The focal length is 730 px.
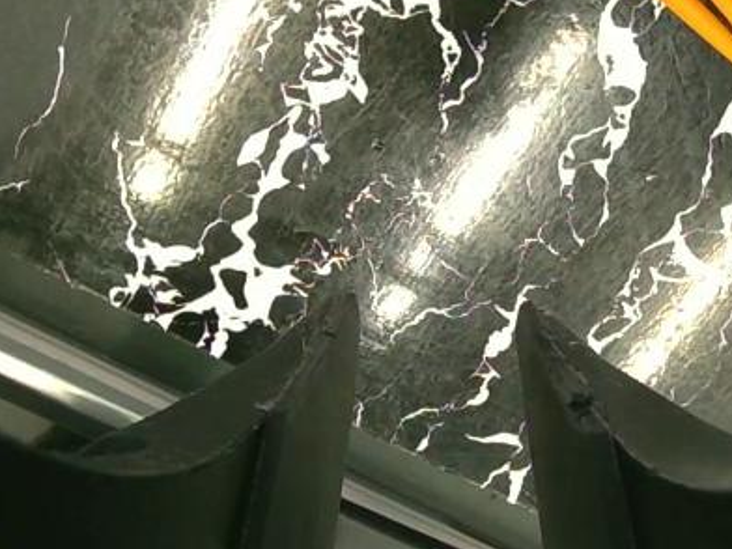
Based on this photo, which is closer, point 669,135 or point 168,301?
point 669,135

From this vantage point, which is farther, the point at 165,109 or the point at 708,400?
the point at 708,400

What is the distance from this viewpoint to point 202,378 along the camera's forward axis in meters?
0.307

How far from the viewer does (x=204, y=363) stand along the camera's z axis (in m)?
0.298

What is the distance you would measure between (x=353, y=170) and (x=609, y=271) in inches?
3.97

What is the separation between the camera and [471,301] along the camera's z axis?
27.3cm

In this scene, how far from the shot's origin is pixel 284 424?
9.1 centimetres

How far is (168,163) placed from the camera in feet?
0.850

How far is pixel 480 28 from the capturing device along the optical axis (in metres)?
0.229

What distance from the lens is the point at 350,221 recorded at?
0.862 ft

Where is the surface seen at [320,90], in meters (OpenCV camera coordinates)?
(-0.015, -0.062, 0.243)

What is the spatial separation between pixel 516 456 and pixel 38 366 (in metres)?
0.195

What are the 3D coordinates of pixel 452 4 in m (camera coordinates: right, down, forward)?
(0.028, -0.086, 0.226)

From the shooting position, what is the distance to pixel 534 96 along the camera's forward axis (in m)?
0.236

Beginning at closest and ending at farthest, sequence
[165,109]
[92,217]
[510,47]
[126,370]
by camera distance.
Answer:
[510,47] < [165,109] < [92,217] < [126,370]

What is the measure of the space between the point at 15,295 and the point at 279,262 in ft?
0.363

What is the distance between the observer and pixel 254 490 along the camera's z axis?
7.9cm

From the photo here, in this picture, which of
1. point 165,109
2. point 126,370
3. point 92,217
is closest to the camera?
point 165,109

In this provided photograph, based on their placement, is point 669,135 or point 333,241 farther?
point 333,241

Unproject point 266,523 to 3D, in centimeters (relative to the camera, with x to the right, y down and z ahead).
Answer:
(-1.1, 2.7, 8.3)

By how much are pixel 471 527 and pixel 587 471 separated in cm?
25.5

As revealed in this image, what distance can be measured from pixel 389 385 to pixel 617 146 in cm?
12.7

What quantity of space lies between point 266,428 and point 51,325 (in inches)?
9.96
